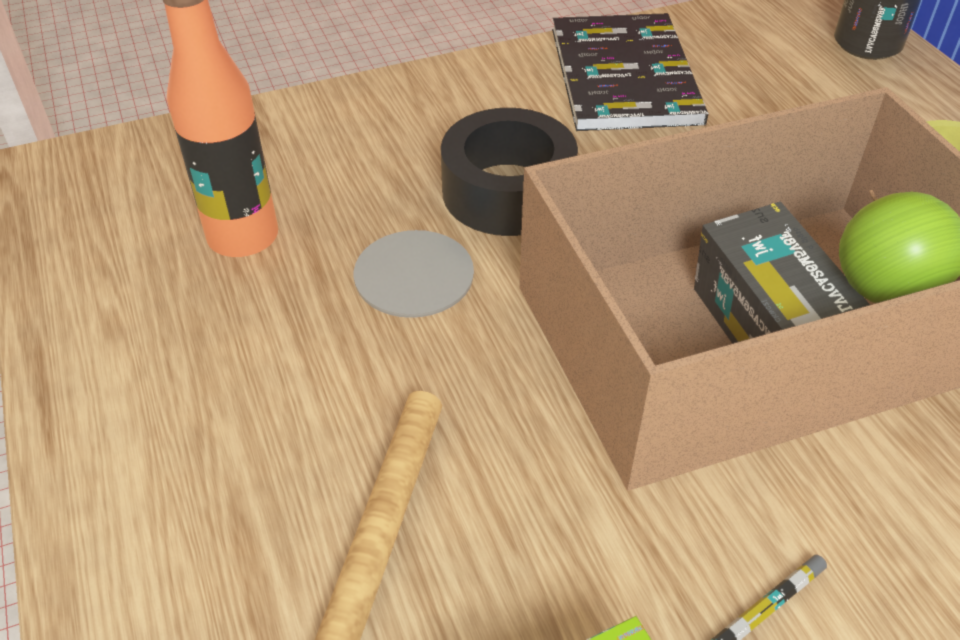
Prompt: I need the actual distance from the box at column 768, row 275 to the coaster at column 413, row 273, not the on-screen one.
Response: 273 mm.

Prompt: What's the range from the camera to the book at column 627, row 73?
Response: 946 mm.

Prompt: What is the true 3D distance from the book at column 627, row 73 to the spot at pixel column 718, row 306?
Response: 323 mm.

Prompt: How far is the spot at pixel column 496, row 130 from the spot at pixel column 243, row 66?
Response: 1647 mm.

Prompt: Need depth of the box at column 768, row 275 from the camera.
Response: 671 mm.

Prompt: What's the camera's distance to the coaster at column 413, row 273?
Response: 770 mm.

